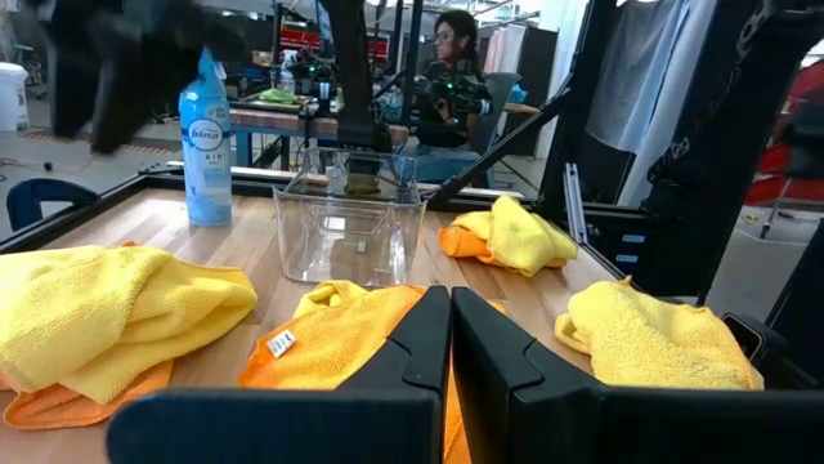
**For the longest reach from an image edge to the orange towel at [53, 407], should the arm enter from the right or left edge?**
Right.

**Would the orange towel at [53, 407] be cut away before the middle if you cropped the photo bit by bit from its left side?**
Yes.

